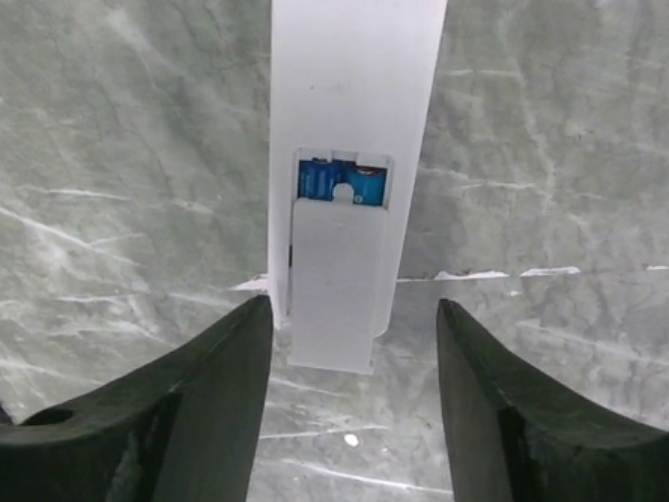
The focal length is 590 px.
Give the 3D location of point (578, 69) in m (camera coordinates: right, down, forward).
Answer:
(0.061, -0.045, 0.143)

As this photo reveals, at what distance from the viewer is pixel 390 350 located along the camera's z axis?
20.9 centimetres

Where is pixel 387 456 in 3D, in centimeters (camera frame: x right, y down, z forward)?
(2.2, 8.6, 24.9)

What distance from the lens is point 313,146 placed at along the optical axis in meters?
0.137

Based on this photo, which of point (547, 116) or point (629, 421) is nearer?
point (629, 421)

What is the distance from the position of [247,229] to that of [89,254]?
0.052 meters

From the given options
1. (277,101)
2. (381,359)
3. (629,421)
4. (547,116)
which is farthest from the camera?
(381,359)

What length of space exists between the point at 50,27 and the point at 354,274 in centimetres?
9.6

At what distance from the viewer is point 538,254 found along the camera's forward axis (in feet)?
0.589

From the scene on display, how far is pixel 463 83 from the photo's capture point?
0.483 feet

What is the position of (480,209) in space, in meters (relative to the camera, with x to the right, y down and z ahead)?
(0.043, -0.012, 0.170)

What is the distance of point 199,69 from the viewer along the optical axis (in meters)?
0.149

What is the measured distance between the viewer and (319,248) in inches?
6.10

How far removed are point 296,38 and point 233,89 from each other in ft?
0.117

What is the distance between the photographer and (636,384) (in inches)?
8.45

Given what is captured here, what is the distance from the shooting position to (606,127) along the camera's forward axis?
0.152 meters

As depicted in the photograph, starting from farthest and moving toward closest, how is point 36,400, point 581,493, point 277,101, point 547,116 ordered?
point 36,400 > point 547,116 > point 277,101 > point 581,493

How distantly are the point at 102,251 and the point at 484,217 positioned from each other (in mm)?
117

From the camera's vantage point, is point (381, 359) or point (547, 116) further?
point (381, 359)

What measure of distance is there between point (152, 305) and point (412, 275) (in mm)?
87

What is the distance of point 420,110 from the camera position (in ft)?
0.429

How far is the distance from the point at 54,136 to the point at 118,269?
47 mm

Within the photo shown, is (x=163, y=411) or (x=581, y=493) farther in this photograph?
(x=163, y=411)
